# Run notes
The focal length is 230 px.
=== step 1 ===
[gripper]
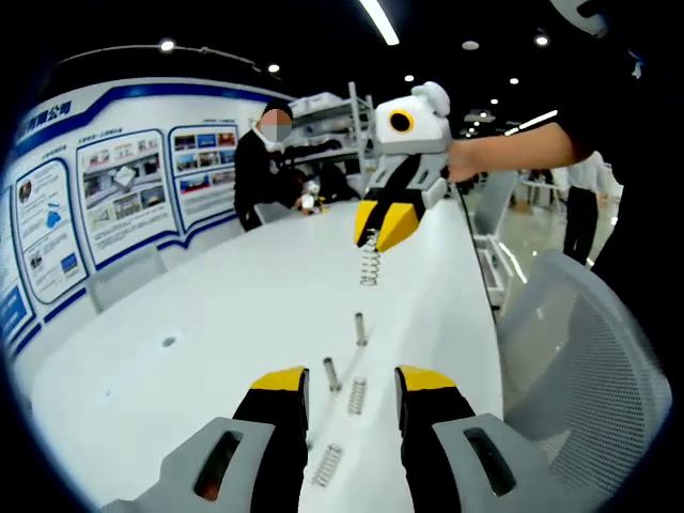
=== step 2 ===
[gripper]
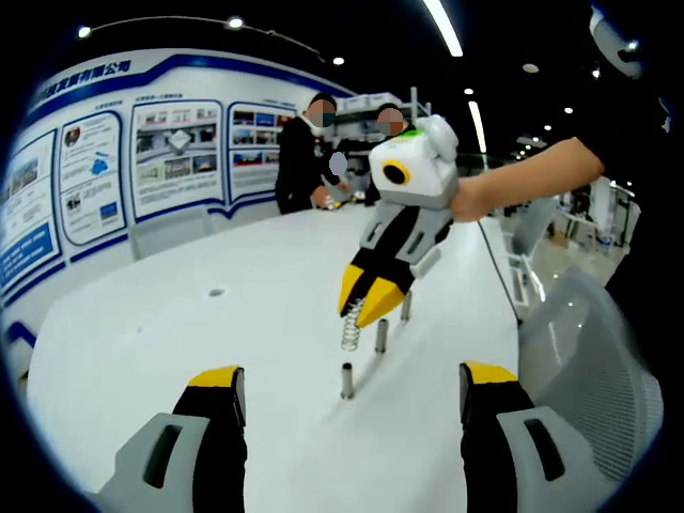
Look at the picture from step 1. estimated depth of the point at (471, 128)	440.6 cm.
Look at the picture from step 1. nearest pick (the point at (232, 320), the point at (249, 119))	The point at (232, 320).
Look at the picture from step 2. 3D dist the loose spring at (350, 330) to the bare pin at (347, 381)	7.4 cm.
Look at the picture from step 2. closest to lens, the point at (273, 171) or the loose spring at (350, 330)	The loose spring at (350, 330).
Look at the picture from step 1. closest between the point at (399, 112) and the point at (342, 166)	The point at (399, 112).
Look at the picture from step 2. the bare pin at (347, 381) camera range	22.5 cm.
